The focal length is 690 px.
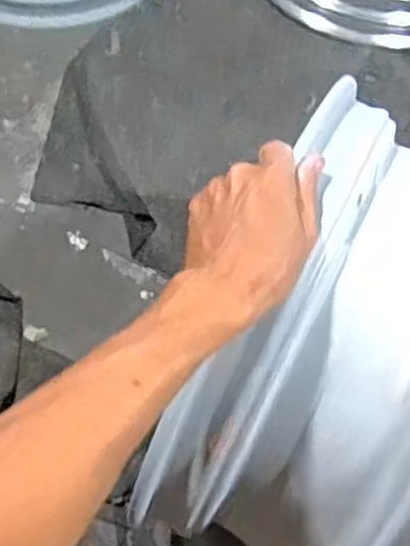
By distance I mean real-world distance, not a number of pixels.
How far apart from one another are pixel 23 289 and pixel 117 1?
56.1 centimetres

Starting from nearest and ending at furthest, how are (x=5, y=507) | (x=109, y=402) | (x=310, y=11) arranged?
(x=5, y=507), (x=109, y=402), (x=310, y=11)

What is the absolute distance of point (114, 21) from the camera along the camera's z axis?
3.747ft

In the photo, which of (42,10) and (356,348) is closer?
(356,348)

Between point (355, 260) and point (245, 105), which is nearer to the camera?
point (355, 260)

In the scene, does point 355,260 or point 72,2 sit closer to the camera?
point 355,260

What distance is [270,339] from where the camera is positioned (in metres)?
0.47

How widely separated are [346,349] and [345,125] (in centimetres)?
17.8

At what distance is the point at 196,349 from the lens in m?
0.38

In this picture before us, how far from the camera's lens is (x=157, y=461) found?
1.618 feet

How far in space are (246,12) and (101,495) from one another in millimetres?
1000

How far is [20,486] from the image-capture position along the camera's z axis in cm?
31.7

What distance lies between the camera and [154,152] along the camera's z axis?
1.02m

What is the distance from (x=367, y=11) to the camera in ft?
3.95

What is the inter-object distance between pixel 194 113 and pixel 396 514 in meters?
0.74

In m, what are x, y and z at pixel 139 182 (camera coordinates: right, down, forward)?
(-0.095, -0.132, 0.991)

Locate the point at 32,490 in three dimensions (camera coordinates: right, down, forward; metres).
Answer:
(-0.080, 0.100, 0.319)

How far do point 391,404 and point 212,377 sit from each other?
0.394 feet

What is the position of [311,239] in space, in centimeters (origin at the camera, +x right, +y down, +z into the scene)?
(7.0, -2.2, 45.2)

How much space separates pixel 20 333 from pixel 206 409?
45.7cm

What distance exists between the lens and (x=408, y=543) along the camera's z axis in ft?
1.54

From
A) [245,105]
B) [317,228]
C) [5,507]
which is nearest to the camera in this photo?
[5,507]

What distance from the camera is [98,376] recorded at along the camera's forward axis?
36.0 centimetres
